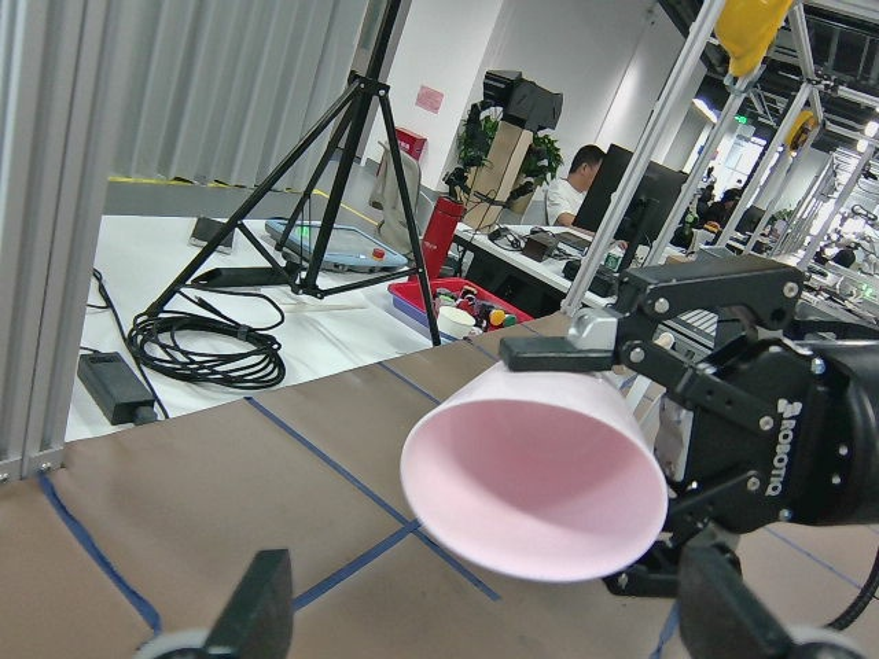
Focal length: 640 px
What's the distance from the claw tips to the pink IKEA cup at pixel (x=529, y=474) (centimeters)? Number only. 9.7
